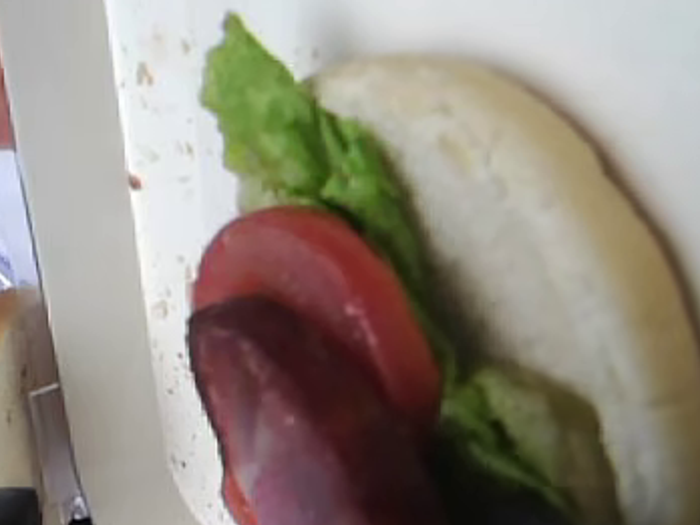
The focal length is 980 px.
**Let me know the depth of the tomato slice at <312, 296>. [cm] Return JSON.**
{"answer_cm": 12.8}

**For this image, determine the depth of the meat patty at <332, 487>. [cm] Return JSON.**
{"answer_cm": 12.0}

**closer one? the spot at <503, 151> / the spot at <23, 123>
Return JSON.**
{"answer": "spot at <503, 151>"}

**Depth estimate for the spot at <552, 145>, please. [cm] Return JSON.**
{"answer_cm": 12.1}

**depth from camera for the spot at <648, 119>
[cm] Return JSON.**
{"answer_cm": 11.9}

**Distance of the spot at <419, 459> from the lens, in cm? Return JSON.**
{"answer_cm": 12.1}

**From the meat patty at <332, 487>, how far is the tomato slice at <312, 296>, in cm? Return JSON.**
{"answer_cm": 2.5}

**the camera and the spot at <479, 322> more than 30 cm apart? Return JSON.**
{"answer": false}

